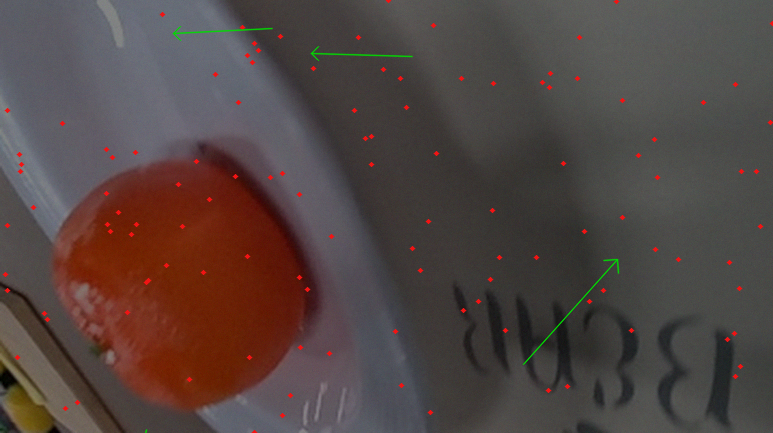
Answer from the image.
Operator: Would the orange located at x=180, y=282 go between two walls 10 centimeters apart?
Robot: yes
